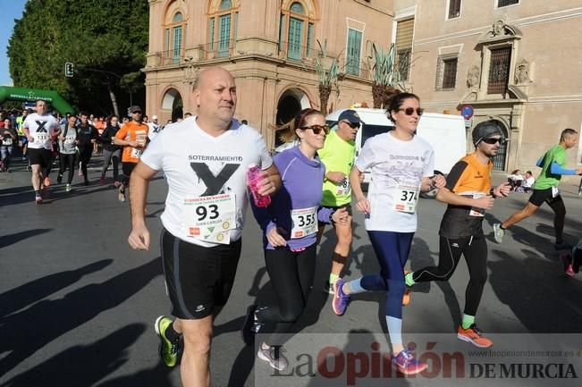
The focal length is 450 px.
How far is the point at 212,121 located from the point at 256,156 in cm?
35

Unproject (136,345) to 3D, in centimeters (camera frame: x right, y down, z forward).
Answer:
(-122, 120, 352)

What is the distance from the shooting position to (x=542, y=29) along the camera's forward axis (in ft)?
79.3

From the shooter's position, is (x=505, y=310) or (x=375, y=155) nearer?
(x=375, y=155)

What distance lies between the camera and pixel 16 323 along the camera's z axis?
3.80 m

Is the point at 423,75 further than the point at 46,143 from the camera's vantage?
Yes

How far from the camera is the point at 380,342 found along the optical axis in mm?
3791

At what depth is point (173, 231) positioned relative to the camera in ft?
8.61

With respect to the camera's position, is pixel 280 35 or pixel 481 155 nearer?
pixel 481 155

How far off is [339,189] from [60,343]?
118 inches

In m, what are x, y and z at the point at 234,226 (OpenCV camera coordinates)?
(-0.34, 0.20, 2.67)

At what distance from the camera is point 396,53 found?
111 feet

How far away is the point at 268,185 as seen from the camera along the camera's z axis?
268 centimetres

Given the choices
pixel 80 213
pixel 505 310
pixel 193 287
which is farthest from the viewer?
pixel 80 213

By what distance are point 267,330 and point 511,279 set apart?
11.9 ft

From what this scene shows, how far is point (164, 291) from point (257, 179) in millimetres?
2658

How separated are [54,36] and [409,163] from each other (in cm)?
4985

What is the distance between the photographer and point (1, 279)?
4.85 m

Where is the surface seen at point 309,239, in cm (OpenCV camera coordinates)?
(14, 36, 341)

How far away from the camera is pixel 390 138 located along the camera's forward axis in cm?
379

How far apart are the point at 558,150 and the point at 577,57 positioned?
20350 mm

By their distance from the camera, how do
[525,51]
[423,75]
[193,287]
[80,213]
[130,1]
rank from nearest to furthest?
[193,287] < [80,213] < [525,51] < [423,75] < [130,1]

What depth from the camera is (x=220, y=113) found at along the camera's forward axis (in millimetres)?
2543
